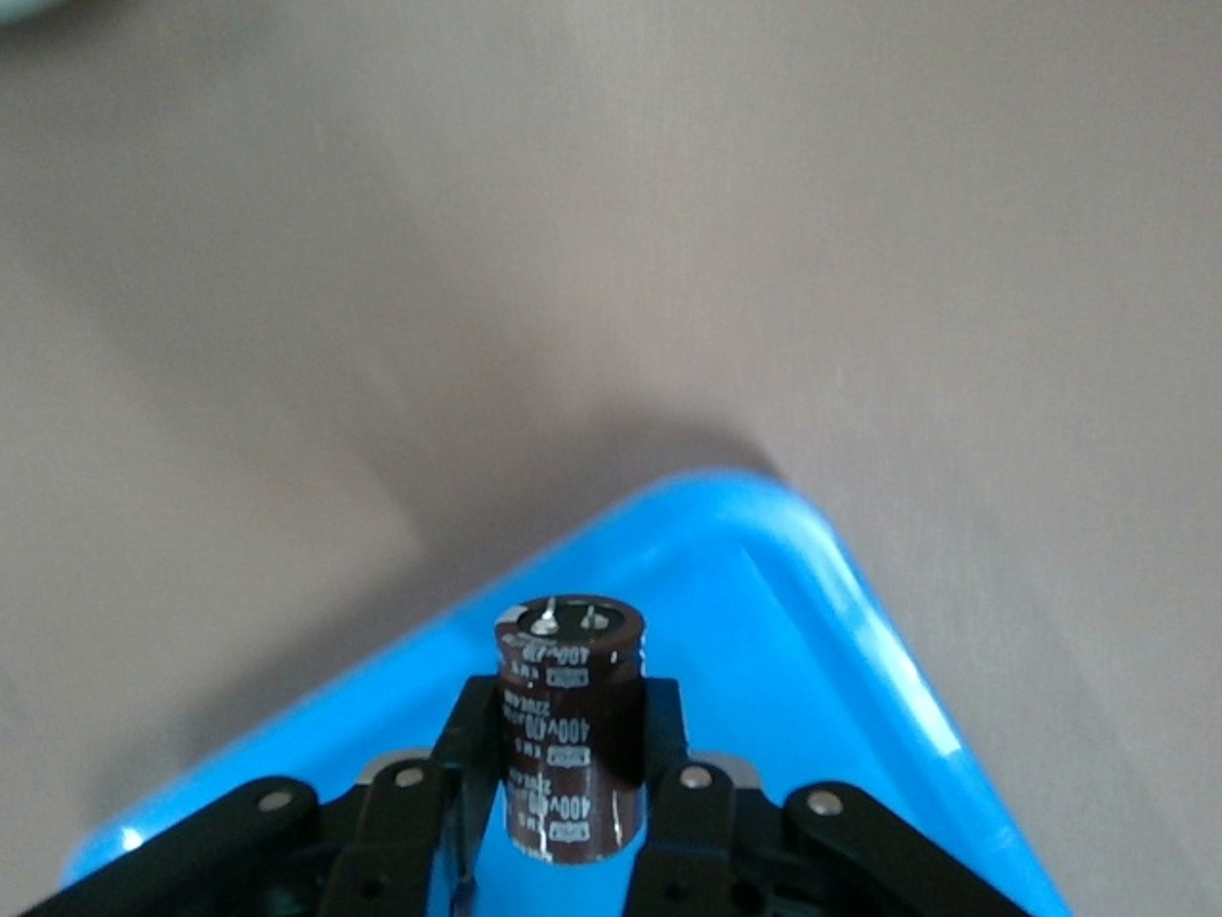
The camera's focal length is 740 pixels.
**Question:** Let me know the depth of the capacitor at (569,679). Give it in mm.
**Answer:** 134

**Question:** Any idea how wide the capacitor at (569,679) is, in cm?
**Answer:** 3

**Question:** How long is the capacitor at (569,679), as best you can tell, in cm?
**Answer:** 5

